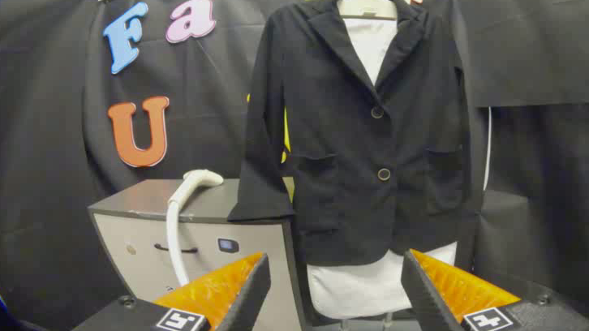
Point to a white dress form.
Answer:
[364,289]

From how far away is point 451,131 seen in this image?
45.2 centimetres

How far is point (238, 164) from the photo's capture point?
3.141 ft

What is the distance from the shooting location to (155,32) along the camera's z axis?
80.0 centimetres

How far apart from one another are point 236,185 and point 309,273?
0.367 meters

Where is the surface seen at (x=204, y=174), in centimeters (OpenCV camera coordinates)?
(-25.6, 2.9, 70.6)

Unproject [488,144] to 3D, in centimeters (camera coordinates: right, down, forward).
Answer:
(83.0, -10.0, 89.7)

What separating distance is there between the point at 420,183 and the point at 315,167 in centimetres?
21.0

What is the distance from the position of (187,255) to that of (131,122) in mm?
700

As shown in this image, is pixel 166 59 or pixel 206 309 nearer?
pixel 206 309

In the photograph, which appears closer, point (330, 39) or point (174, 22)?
point (330, 39)

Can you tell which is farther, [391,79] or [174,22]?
[174,22]

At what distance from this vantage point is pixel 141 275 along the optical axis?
54.2cm

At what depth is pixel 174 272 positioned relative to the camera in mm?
527

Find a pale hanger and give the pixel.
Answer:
(367,5)

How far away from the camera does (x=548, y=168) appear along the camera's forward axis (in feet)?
1.964

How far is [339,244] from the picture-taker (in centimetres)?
45.5

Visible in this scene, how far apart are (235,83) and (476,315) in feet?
3.124

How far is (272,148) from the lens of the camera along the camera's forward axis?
0.531m
